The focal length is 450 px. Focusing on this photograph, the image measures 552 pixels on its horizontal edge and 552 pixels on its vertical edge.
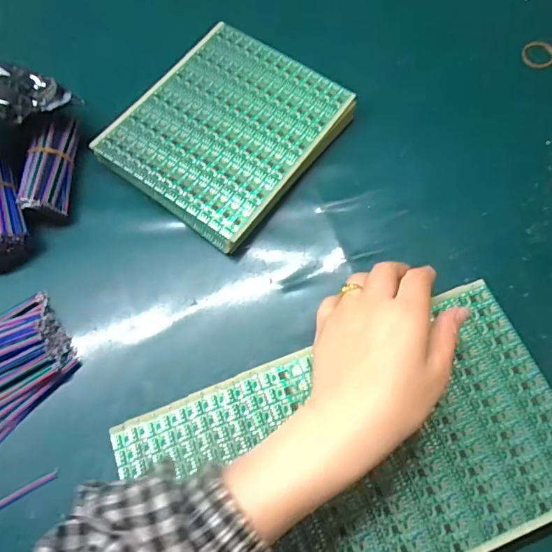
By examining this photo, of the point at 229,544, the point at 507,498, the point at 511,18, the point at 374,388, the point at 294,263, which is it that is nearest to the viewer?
the point at 229,544

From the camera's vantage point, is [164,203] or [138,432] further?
[164,203]

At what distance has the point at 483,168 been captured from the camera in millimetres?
435

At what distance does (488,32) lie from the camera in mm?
497

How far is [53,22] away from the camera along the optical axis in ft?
2.103

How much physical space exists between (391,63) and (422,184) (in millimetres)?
160

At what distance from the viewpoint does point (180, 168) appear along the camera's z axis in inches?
15.63

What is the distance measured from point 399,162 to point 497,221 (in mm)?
106

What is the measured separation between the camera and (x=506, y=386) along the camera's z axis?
33.1cm

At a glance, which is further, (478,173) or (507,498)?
(478,173)

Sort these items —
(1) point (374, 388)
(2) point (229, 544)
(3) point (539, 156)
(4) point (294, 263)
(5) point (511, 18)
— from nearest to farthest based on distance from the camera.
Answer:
(2) point (229, 544) → (1) point (374, 388) → (4) point (294, 263) → (3) point (539, 156) → (5) point (511, 18)

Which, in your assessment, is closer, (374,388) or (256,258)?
(374,388)

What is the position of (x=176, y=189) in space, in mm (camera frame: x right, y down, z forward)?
(-86, -74, 388)

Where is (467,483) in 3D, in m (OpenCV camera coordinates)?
(0.130, 0.141, 0.308)

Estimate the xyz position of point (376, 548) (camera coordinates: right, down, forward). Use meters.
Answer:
(0.065, 0.176, 0.293)

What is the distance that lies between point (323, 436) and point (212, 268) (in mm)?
193

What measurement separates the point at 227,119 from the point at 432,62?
0.237 m

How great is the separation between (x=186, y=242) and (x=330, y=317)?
0.540 ft

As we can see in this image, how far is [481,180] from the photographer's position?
0.431m

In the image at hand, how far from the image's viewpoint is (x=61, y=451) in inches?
13.09

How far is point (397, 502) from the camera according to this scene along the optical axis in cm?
30.3

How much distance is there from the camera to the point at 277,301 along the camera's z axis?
38.4cm

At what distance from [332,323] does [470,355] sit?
12.0 centimetres
